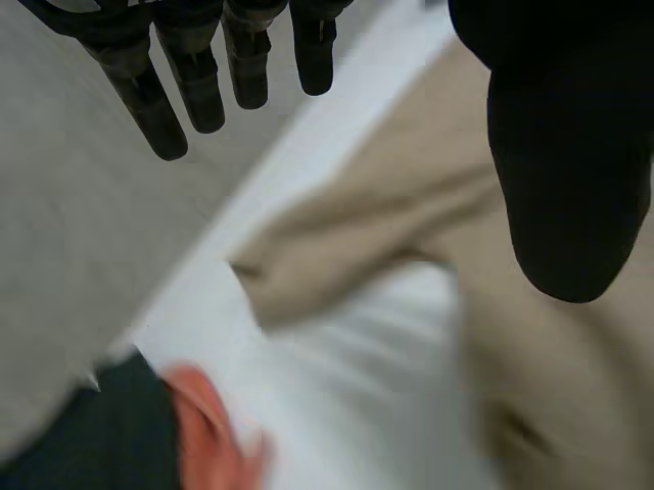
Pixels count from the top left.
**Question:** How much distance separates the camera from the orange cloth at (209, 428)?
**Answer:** 29.4cm

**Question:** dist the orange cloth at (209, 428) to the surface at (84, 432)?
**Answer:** 10.9cm

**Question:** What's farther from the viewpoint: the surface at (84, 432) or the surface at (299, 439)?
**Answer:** the surface at (84, 432)

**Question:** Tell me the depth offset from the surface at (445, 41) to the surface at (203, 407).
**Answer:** -18.0cm

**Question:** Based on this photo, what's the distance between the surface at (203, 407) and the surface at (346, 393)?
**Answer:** 12.1cm

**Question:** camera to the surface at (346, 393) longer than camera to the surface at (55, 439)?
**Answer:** no

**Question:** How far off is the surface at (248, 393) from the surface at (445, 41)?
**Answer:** 45.6cm

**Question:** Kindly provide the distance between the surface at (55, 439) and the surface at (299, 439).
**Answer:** 21.7cm

